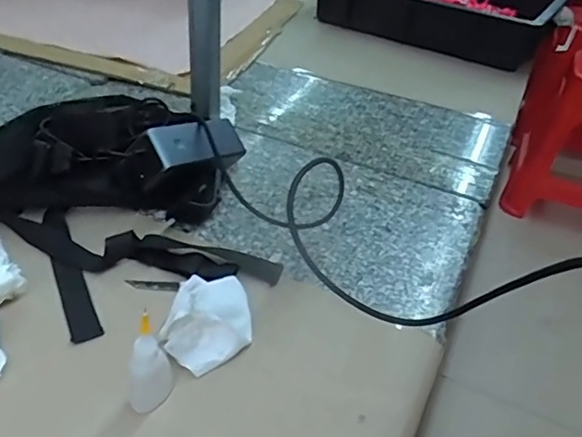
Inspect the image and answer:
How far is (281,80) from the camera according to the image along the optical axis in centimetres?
89.6

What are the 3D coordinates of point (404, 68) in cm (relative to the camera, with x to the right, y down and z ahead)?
(22.6, -29.9, 107.7)

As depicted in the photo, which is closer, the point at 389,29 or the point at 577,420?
the point at 389,29

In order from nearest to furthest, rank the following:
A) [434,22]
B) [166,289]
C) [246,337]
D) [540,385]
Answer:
[246,337]
[166,289]
[434,22]
[540,385]

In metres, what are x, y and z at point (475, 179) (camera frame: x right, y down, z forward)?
(0.235, -0.050, 0.696)

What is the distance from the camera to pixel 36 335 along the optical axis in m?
0.425

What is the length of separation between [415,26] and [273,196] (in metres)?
0.611

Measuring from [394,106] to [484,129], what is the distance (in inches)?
5.38

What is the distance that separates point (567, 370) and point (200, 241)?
1.092m

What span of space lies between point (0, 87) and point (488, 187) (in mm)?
716

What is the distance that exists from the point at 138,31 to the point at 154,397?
2.849 feet

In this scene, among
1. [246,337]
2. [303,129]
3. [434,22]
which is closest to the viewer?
[246,337]

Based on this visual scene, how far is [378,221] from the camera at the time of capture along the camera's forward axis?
0.596 metres

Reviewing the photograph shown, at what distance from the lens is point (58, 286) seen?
47.5 cm

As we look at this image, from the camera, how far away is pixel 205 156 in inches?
21.68

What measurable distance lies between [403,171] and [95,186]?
0.383m

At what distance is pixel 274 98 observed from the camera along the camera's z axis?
2.774ft

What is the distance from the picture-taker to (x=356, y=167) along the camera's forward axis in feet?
2.250

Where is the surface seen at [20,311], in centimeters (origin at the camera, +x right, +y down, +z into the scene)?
(-23.4, 8.1, 44.3)

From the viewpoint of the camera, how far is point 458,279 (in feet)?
1.741

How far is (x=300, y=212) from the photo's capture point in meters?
0.600

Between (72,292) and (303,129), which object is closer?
(72,292)

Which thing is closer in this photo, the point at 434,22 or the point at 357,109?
the point at 357,109
